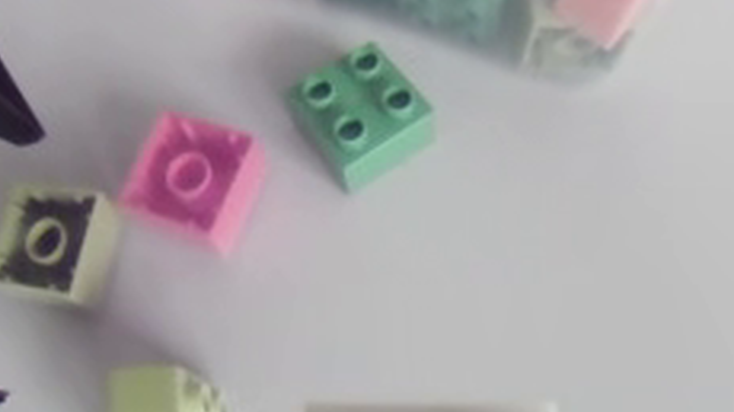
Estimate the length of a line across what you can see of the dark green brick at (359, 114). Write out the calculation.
Actual size ≈ 3.1 cm
Edges: (316, 144), (409, 82)
Size in the image = √((409 - 316)² + (144 - 82)²) = 112 px
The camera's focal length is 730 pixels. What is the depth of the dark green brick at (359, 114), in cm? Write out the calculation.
Distance from the camera = focal length · actual size / size in the image = 730 · 3.1 / 112 = 20.2 cm
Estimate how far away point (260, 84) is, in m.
0.221
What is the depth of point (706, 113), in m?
0.221
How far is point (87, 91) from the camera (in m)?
0.220
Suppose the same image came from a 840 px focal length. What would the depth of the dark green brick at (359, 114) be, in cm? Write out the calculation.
Distance from the camera = focal length · actual size / size in the image = 840 · 3.1 / 112 = 23.2 cm
